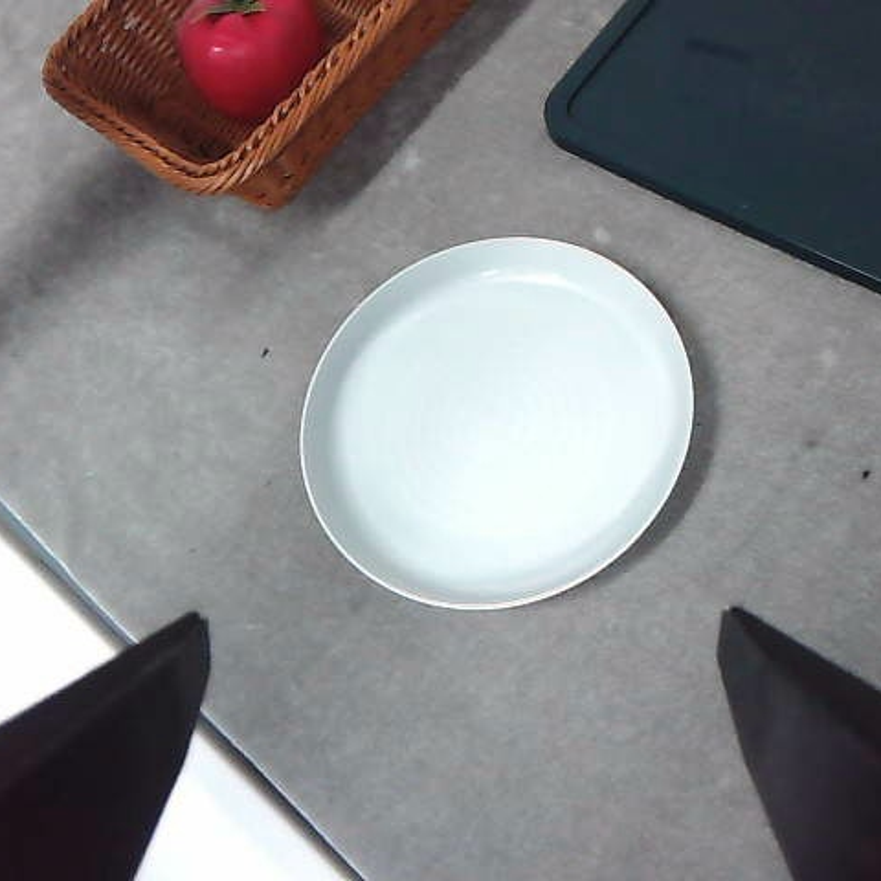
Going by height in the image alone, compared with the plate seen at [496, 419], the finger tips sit lower.
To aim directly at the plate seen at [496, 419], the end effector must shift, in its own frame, down.
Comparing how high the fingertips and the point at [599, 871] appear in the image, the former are higher.
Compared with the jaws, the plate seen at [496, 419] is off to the right.
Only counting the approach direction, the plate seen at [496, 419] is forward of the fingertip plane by 26.6 centimeters.
